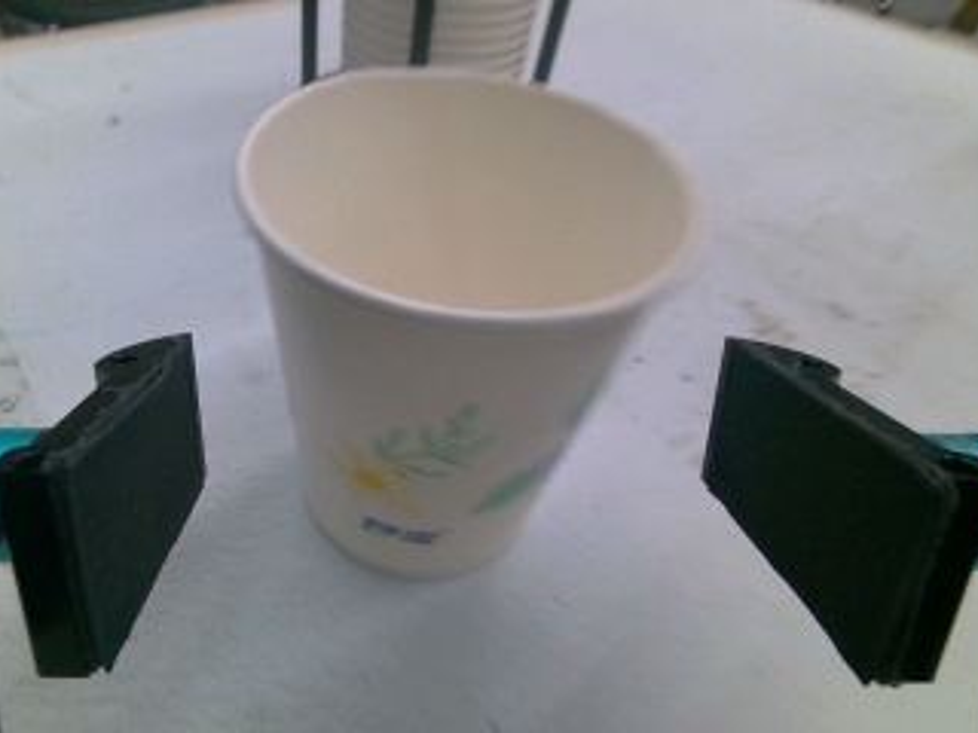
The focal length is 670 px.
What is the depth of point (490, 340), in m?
0.085
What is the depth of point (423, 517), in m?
0.121
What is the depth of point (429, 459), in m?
0.107
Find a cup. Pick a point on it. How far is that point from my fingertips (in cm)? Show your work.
Where the fingertips would meet: pixel (451, 410), depth ~ 11.4 cm
Cup: pixel (469, 212), depth ~ 13.4 cm
Forward = object depth - fingertip depth = 13.4 - 11.4 = 2.0 cm
Right of the fingertips ~ 0.5 cm
Down from the fingertips ~ -3.8 cm
Total distance = sqrt(forward**2 + right**2 + down**2) = sqrt(2.0**2 + 0.5**2 + (-3.8)**2) = 4.3 cm
